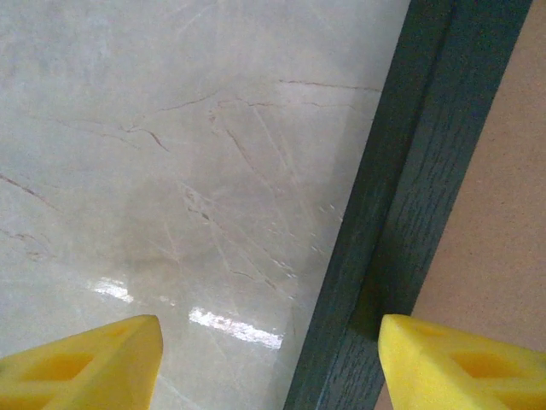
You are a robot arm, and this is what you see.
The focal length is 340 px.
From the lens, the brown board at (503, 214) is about 11.9 centimeters away.
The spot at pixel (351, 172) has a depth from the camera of 10.8 centimeters.
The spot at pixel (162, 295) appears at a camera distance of 11.2 centimeters.
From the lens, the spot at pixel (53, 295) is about 10.8 centimeters away.
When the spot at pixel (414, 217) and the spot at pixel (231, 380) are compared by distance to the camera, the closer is the spot at pixel (414, 217).
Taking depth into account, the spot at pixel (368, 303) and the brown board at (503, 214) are 6.5 centimeters apart.
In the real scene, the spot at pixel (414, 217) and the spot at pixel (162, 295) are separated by 8.3 centimeters, point to point.
